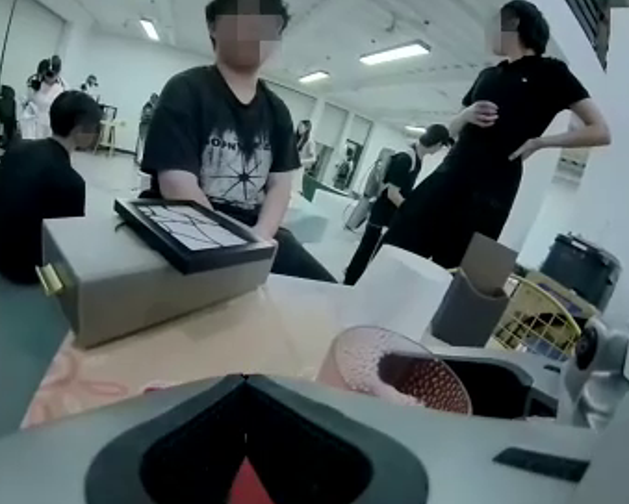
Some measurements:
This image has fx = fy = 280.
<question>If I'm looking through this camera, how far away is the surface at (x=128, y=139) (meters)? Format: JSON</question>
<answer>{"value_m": 4.129}</answer>
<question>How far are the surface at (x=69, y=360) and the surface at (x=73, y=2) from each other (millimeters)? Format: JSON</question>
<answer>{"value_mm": 5437}</answer>
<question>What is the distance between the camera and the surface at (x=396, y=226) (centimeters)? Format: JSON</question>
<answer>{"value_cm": 119.1}</answer>
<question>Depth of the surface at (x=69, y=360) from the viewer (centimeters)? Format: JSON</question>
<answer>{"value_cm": 14.5}</answer>
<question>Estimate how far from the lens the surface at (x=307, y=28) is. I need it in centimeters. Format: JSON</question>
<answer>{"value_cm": 327.8}</answer>
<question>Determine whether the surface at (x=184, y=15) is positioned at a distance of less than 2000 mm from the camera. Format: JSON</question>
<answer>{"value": false}</answer>
